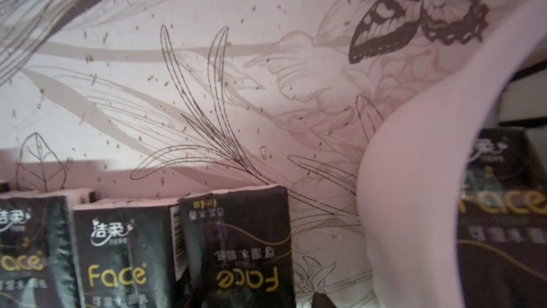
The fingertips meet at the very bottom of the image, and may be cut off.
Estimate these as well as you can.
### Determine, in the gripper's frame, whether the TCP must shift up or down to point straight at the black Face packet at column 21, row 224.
up

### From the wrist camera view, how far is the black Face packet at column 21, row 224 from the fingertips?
0.109 meters

